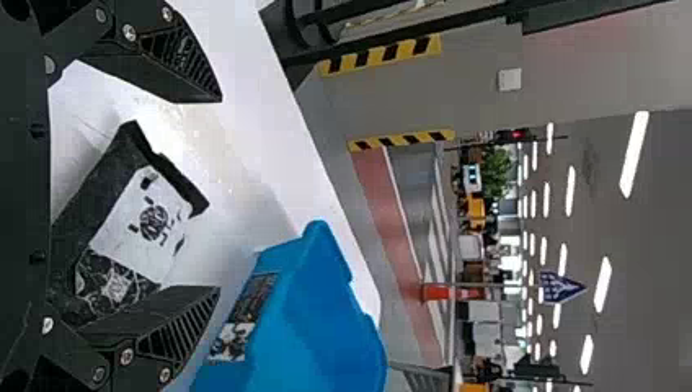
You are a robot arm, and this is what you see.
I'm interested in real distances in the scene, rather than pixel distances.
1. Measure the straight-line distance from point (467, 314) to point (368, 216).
20.2ft
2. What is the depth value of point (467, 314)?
Point (467, 314) sits about 26.8ft away.
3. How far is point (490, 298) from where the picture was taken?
Roughly 26.8ft from the viewpoint.
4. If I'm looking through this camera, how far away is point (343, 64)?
It's roughly 7.6ft from the lens.
